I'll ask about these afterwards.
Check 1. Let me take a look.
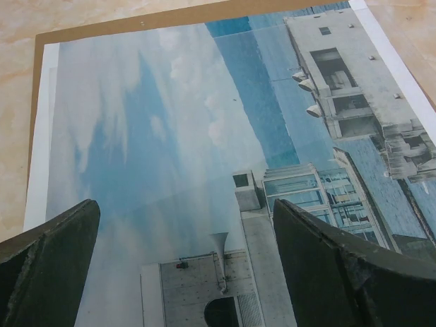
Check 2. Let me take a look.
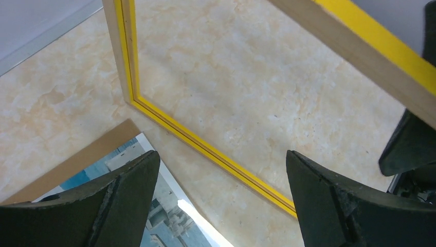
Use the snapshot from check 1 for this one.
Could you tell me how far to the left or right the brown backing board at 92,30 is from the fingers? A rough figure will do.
Left 9 cm
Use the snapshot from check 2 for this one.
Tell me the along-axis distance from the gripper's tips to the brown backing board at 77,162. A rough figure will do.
10 cm
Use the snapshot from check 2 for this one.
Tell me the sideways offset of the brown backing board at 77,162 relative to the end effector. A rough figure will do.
Left 24 cm
